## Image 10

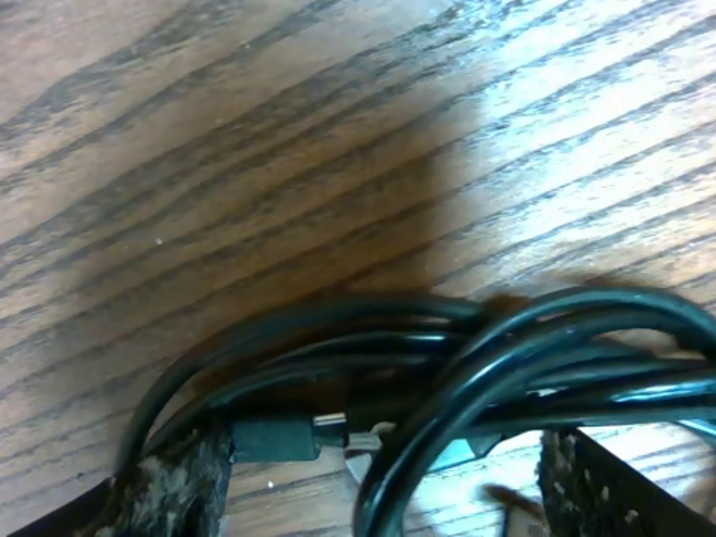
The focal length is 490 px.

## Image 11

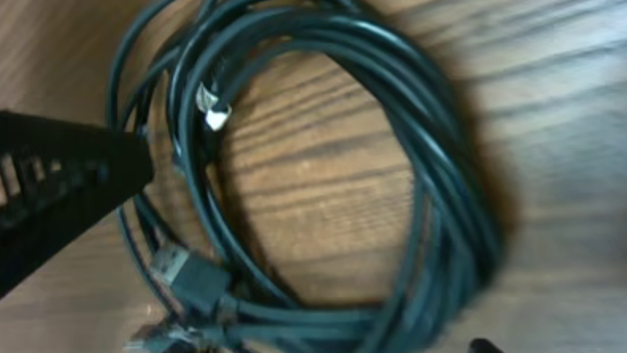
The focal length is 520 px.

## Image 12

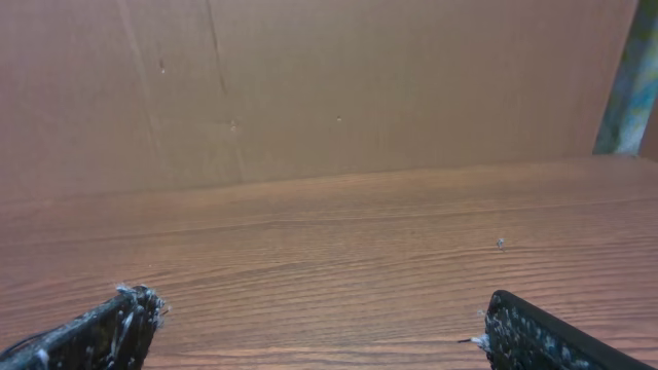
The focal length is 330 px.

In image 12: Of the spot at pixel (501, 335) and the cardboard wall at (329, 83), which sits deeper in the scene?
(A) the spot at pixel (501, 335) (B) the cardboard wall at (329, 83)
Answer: (B) the cardboard wall at (329, 83)
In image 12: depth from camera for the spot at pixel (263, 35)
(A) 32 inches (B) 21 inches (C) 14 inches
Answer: (B) 21 inches
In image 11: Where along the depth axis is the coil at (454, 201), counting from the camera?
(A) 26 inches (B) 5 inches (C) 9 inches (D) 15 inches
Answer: (B) 5 inches
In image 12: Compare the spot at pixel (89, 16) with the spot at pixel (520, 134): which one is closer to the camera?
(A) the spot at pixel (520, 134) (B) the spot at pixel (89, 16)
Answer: (B) the spot at pixel (89, 16)
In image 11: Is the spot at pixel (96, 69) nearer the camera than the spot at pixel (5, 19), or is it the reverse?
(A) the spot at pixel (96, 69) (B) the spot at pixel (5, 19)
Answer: (A) the spot at pixel (96, 69)
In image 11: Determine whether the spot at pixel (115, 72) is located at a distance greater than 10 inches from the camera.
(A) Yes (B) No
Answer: (B) No
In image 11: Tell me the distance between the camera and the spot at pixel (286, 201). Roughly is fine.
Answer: 7 inches
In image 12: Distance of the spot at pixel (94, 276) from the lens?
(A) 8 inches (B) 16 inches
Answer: (B) 16 inches
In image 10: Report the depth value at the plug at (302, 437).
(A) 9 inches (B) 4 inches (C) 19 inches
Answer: (B) 4 inches
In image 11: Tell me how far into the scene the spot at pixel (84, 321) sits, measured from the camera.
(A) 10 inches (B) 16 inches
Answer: (A) 10 inches
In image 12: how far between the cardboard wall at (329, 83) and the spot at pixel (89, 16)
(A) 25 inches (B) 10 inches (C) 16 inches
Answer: (C) 16 inches
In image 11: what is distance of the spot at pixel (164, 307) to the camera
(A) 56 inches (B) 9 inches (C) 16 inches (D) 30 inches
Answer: (B) 9 inches
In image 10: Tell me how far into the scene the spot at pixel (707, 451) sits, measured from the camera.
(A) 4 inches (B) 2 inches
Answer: (A) 4 inches
